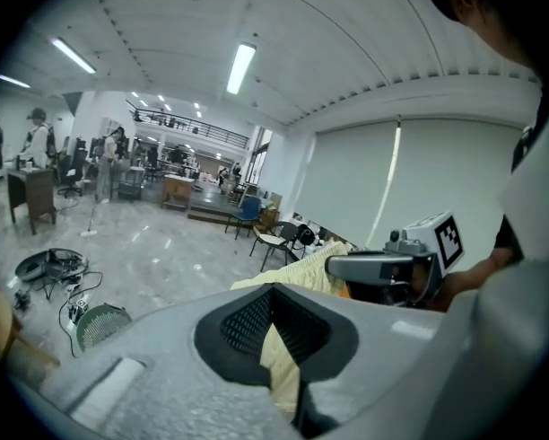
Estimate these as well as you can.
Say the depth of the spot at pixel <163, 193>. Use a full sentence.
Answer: The estimated depth of the spot at pixel <163, 193> from the camera is 2.44 m.
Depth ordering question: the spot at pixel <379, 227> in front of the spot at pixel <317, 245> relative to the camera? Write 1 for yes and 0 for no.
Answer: 1
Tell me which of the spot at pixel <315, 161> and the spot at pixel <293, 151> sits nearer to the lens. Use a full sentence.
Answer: Out of the spot at pixel <315, 161> and the spot at pixel <293, 151>, closest to the camera is the spot at pixel <315, 161>.
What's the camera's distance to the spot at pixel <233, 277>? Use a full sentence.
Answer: The spot at pixel <233, 277> sits 1.50 m from the camera.
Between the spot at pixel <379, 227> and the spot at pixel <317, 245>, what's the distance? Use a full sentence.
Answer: The spot at pixel <317, 245> lies at a distance from the spot at pixel <379, 227> of about 1.00 m.
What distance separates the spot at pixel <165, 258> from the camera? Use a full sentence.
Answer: The depth of the spot at pixel <165, 258> is 1.31 m.
